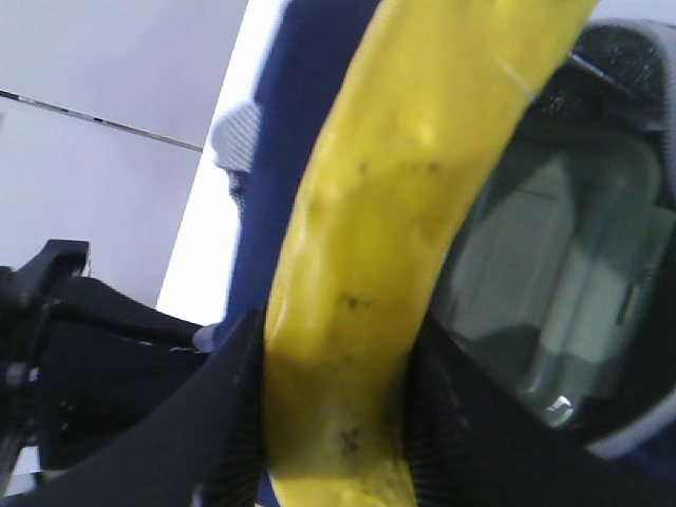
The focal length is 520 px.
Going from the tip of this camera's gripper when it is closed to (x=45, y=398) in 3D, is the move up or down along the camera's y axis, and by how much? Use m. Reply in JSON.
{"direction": "down", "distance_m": 0.045}

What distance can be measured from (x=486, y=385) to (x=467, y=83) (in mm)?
48

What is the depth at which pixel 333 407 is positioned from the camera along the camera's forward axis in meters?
0.094

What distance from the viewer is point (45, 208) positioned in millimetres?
892

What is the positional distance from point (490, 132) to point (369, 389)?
5.0cm

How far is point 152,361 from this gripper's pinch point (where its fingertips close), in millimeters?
161

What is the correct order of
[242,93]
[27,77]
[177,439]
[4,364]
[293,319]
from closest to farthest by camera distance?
[177,439], [293,319], [4,364], [242,93], [27,77]

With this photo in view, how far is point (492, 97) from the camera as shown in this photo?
83 mm

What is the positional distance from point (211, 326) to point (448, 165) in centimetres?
21.6

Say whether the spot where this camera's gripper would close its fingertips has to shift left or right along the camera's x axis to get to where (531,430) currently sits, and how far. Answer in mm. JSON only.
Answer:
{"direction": "right", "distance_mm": 28}

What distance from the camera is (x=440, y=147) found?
83 millimetres

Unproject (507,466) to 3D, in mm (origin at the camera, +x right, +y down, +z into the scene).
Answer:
(20, 28, 63)

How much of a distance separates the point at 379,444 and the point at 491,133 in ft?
0.201

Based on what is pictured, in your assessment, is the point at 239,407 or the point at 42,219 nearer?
the point at 239,407

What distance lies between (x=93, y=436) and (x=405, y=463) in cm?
18.1

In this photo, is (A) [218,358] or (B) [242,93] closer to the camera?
(A) [218,358]

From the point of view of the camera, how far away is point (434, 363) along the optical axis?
9.1 cm

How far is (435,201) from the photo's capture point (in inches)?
3.37

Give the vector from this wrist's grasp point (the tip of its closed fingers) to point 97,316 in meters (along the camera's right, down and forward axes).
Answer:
(-0.113, 0.013, 0.125)

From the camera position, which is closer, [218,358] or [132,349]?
[218,358]

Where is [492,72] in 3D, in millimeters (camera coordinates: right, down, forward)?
(24, -25, 81)

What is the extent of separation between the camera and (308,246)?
86mm

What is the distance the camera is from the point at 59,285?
252mm

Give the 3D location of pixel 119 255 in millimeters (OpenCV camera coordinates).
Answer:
(-414, 39, 977)

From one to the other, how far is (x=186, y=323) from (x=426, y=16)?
23.0cm

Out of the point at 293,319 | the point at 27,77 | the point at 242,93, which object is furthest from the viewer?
the point at 27,77

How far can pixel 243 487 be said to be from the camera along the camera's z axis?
84mm
